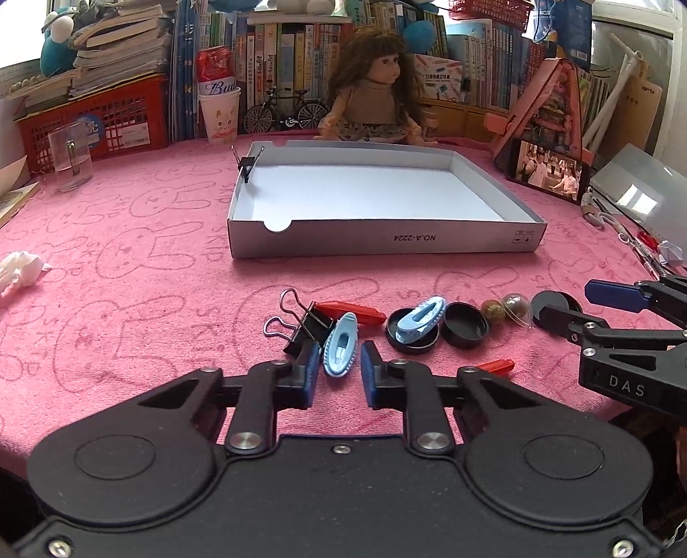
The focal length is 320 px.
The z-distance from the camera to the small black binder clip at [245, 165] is 32.3cm.
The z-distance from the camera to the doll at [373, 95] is 51.0cm.
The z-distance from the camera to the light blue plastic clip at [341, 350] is 17.6cm.
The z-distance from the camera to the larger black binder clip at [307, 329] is 17.8cm.
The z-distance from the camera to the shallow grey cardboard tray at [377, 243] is 25.9cm.
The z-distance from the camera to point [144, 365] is 16.2cm.
